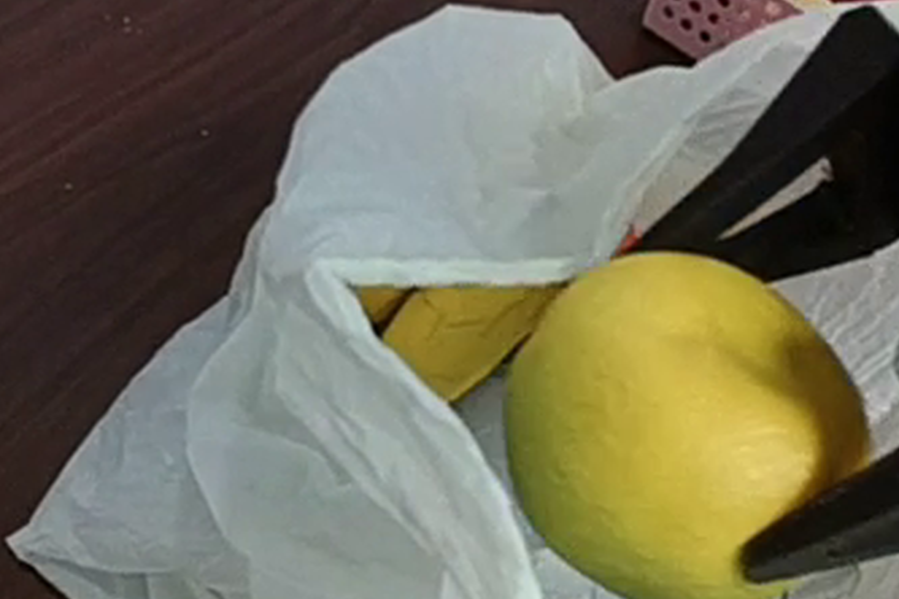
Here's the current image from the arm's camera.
The estimated width of the round yellow fruit is 5.7 cm.
